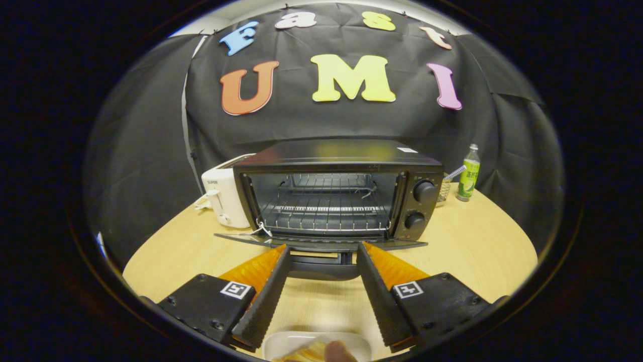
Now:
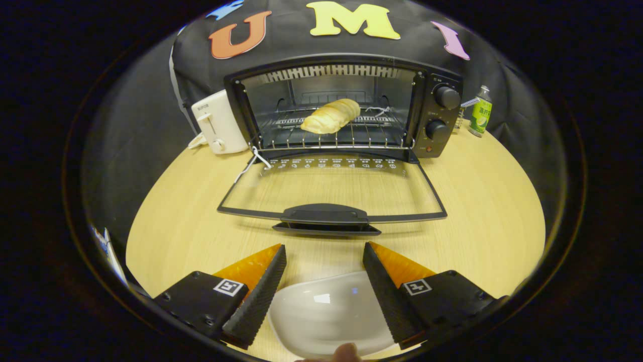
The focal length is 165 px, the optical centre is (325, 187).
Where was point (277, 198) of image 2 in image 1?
hidden
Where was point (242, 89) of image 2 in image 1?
[249, 182]
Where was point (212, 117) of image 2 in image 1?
[221, 194]
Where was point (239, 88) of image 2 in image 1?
[246, 181]
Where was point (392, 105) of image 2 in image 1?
[380, 192]
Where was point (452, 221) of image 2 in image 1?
hidden
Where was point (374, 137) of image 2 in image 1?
[360, 228]
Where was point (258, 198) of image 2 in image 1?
hidden
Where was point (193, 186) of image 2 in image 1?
[200, 248]
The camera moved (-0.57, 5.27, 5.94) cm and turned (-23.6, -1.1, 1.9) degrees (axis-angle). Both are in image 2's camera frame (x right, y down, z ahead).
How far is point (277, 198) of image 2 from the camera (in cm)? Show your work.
Same point in image 1: hidden, so can't triangulate
Depth by eye ≈ 22.7 cm
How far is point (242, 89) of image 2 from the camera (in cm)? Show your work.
Same point in image 1: (249, 182)
Lens distortion: too large to triangulate
Depth by eye ≈ 16.8 cm
